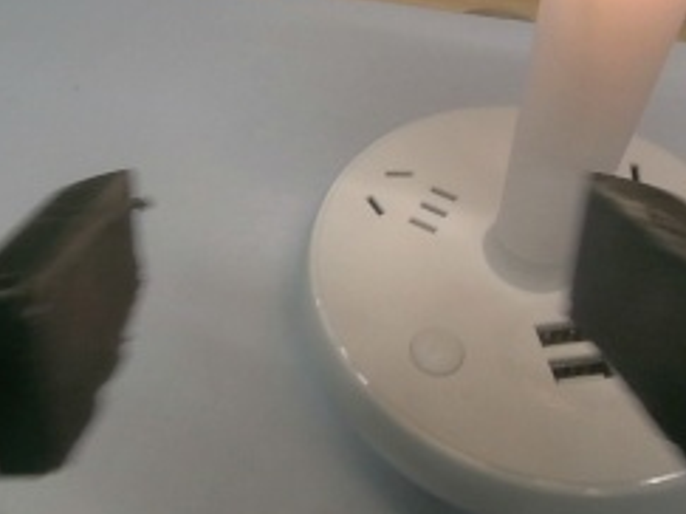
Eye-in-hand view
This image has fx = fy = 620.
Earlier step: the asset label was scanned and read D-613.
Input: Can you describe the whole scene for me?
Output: A round white power strip with socket slots, two USB ports and a round button sits on a pale blue-grey surface. A white column rises from its middle and has a warm orange glow near the top of the view. Two dark gripper fingers show at the left and right edges.
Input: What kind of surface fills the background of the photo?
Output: It is a plain, smooth, pale blue-grey surface.
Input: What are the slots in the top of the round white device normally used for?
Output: They are used for plugging in electrical devices and USB charging cables.
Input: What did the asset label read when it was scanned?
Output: D-613
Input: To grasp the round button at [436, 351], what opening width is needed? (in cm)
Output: 1.2
